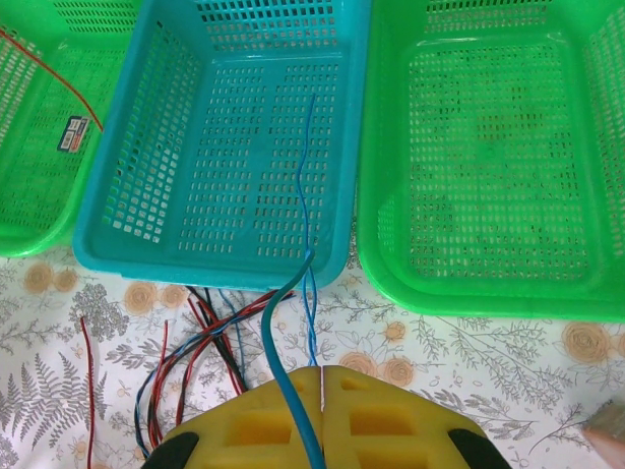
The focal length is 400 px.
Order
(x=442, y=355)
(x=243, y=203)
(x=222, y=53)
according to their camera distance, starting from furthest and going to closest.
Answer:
(x=222, y=53), (x=243, y=203), (x=442, y=355)

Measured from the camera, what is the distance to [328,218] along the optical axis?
0.440 metres

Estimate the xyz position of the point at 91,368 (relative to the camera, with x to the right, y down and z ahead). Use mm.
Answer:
(-248, 151, 445)

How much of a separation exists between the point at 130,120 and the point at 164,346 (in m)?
0.242

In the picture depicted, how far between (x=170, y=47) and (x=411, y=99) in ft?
0.973

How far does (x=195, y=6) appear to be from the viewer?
1.564 ft

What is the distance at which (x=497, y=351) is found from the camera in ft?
1.231

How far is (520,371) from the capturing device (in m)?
0.366

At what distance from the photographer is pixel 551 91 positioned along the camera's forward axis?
1.431 ft

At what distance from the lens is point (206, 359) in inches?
16.71

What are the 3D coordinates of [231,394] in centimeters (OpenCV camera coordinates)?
(-8.4, 16.5, 40.9)

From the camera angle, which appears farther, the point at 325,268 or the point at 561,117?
the point at 561,117

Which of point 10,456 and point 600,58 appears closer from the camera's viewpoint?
point 600,58

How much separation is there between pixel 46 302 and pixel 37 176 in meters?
0.178

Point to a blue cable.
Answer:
[269,348]

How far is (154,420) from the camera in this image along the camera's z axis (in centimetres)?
41.3

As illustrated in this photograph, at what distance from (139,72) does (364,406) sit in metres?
0.467

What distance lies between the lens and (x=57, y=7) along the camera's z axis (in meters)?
0.555
